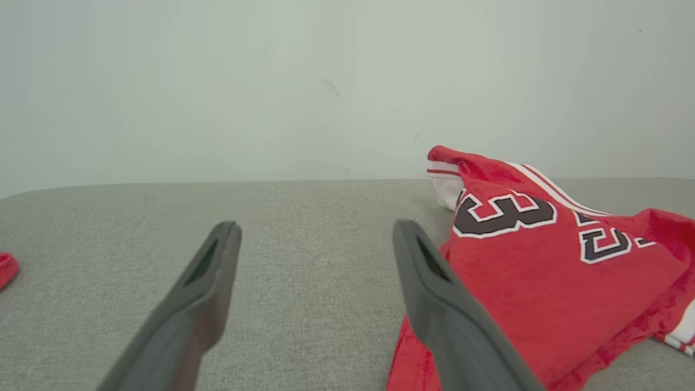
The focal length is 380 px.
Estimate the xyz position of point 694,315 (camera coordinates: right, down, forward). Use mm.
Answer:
(239, 82, 285)

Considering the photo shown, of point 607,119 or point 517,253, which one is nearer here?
point 517,253

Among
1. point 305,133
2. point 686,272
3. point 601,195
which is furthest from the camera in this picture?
point 305,133

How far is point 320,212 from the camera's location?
15.42 inches

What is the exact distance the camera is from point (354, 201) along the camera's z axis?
41.9 cm

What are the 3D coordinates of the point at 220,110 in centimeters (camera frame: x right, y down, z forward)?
(-20.7, -13.9, 60.8)

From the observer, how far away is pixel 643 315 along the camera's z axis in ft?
0.909

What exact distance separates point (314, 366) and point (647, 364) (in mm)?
214

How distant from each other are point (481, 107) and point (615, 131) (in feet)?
0.986

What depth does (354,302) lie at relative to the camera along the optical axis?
0.280 m

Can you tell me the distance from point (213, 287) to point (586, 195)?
20.68 inches

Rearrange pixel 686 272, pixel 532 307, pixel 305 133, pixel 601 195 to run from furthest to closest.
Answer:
pixel 305 133 > pixel 601 195 > pixel 686 272 > pixel 532 307

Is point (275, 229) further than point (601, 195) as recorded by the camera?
No

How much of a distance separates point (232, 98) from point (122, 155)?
0.697 ft

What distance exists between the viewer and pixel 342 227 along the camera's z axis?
367 millimetres

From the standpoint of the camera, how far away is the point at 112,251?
310 millimetres

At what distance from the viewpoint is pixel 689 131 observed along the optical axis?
2.753 feet

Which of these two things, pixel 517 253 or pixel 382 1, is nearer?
pixel 517 253

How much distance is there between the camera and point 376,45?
0.615m

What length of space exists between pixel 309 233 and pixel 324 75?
1.155 ft

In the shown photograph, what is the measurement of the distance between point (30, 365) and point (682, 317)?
42.2 cm

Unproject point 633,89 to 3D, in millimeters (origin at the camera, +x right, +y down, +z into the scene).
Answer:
(537, -201, 759)

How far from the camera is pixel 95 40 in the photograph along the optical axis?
522mm
